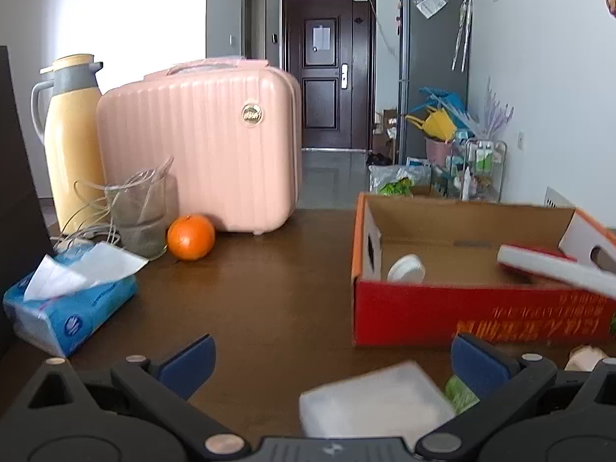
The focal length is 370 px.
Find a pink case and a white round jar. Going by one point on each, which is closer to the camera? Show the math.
Pink case: at (203, 153), depth ≈ 47.4 cm
White round jar: at (406, 269), depth ≈ 38.0 cm
Depths: 38.0 < 47.4
Answer: white round jar
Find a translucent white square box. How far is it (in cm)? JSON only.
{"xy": [374, 403], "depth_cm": 21.5}
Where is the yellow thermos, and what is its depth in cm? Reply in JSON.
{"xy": [71, 138], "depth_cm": 48.0}
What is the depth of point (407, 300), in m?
0.292
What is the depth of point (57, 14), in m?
2.169
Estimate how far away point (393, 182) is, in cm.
273.7
